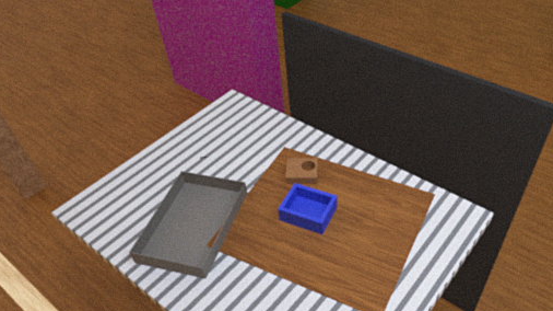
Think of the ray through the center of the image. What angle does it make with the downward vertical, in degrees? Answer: 48 degrees.
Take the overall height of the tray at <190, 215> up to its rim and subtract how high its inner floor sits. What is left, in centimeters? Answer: 4 centimeters.
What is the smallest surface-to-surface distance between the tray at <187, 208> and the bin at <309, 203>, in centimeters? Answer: 10 centimeters.
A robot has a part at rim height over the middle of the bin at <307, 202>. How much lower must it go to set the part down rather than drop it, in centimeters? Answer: 3 centimeters.
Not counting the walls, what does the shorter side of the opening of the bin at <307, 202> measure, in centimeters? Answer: 7 centimeters.
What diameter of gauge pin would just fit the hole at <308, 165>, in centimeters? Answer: 3 centimeters.
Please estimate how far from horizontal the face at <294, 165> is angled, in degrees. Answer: 0 degrees.
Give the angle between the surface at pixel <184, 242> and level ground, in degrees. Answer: 0 degrees.
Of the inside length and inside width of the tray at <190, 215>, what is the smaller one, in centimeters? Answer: 16 centimeters.
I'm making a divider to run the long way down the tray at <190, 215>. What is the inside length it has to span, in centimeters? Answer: 24 centimeters.
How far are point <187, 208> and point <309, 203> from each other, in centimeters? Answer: 29 centimeters.
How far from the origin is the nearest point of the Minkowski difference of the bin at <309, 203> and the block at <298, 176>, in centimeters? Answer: 3 centimeters.
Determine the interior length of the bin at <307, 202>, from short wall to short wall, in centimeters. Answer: 9 centimeters.
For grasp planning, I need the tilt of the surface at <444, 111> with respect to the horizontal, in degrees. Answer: 90 degrees.
